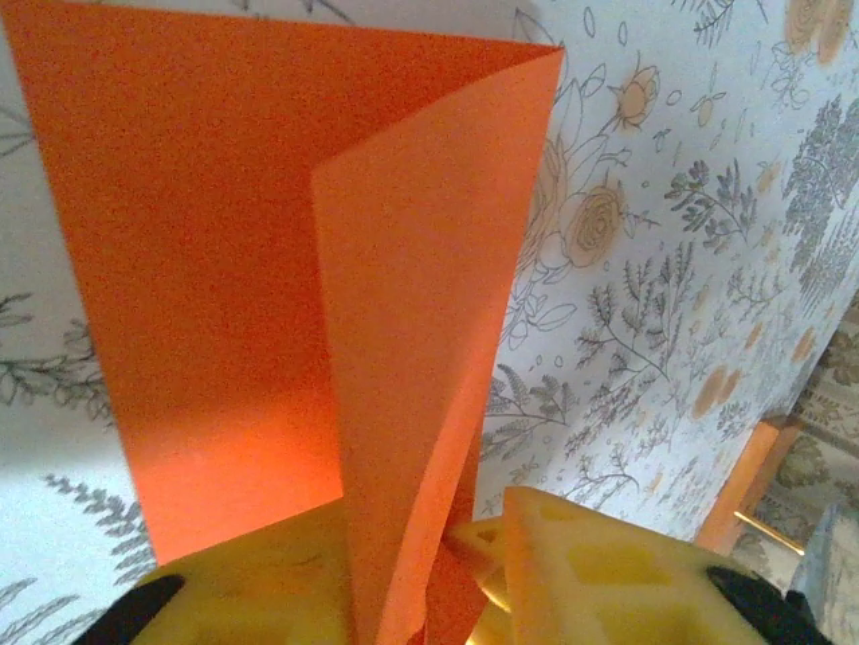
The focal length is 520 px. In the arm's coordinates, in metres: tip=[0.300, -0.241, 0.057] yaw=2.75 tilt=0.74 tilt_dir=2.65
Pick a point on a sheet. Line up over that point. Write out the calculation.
Sheet: at (242, 243)
Where the gripper would land: (329, 415)
Offset right in the picture ~ -0.011 m
Offset up in the picture ~ 0.044 m
Picture right, in the arm's axes = (cos(yaw), sin(yaw)) = (cos(2.75), sin(2.75)) = (-0.924, 0.382)
Picture up, in the arm's axes = (-sin(yaw), cos(yaw)) = (-0.382, -0.924)
Move = offset right * picture right + offset up * picture up = -0.011 * (-0.924, 0.382) + 0.044 * (-0.382, -0.924) = (-0.007, -0.045) m
Goal = tip + move = (0.300, -0.241) + (-0.007, -0.045) = (0.293, -0.286) m
Distance to move = sqrt((-0.007)**2 + (-0.045)**2) = 0.046 m
Lined up to begin with (within 0.02 m)? 0.046 >= 0.02, so no
